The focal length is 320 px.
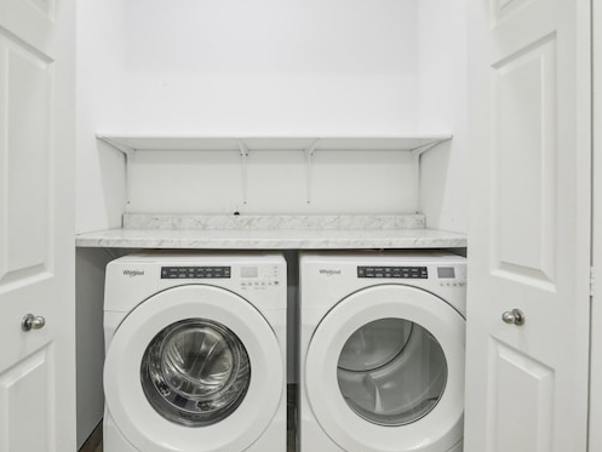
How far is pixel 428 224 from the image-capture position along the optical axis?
1.82 m

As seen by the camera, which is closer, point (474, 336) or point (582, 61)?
point (582, 61)

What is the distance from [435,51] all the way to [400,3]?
46cm

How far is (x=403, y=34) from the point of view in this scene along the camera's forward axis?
74.1 inches

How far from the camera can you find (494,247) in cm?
99

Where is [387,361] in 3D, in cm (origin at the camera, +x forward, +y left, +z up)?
(135, -34, -54)

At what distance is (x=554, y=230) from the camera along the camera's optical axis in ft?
2.67

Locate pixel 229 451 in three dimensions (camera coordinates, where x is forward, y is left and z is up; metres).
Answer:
(1.15, 0.26, -0.79)

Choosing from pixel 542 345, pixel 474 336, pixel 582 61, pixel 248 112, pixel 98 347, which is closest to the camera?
pixel 582 61

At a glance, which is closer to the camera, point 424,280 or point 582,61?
point 582,61

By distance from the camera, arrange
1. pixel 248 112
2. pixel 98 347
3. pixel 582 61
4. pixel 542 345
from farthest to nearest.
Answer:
pixel 248 112
pixel 98 347
pixel 542 345
pixel 582 61

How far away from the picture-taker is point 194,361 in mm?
1263

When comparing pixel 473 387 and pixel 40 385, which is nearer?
pixel 40 385

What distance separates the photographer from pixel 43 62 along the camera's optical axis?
80cm

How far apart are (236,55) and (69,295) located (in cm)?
152

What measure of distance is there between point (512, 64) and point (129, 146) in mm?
1687

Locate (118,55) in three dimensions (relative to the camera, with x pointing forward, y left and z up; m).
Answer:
(1.62, 0.99, 0.92)

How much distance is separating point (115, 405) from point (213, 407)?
0.34m

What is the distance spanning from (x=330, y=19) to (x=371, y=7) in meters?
0.25

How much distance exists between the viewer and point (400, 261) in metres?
1.23

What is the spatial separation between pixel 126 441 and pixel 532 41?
5.68 feet

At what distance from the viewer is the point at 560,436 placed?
83 cm

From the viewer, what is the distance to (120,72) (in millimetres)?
1660
